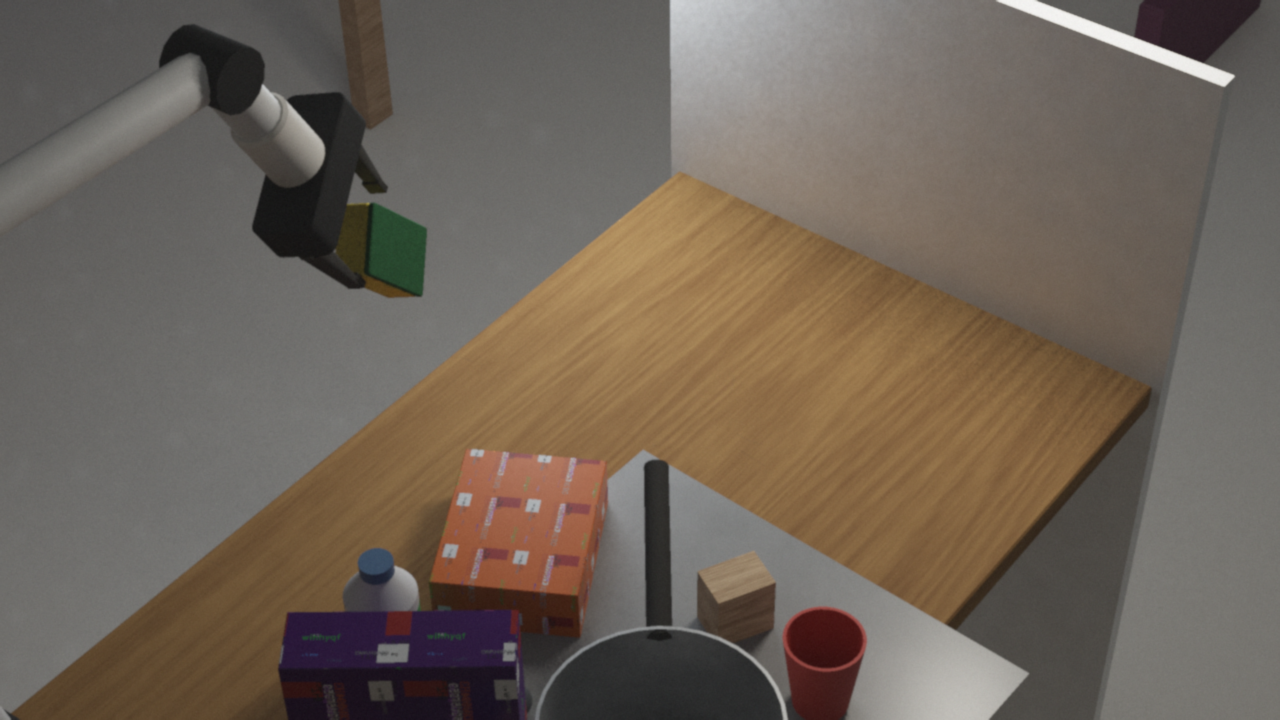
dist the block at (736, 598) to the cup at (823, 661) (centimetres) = 9
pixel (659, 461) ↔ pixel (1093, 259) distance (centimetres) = 52
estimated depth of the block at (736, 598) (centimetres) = 185
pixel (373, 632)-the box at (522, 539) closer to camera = pixel (373, 632)
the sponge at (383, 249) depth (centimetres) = 185
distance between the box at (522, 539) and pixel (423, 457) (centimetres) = 20
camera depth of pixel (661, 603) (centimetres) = 177
